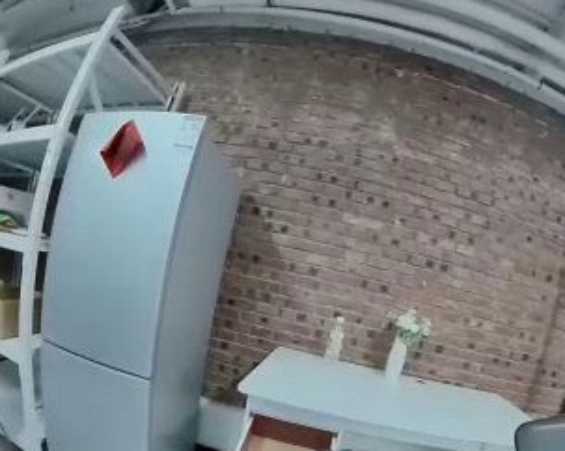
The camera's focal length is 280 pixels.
Question: At which pixel can you see the fridge, and how far away, in m? Write 'not visible' for anything that's not in the picture.
Answer: x=120, y=325, 0.8 m

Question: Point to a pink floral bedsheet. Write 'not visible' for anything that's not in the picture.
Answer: not visible

